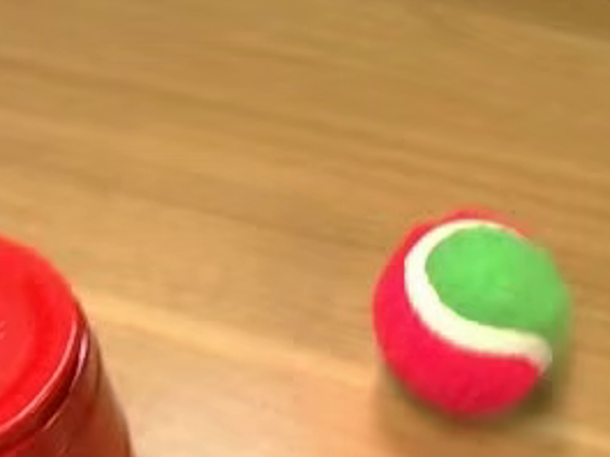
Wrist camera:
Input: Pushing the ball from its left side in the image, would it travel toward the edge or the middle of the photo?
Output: the edge
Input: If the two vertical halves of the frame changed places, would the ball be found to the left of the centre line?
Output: yes
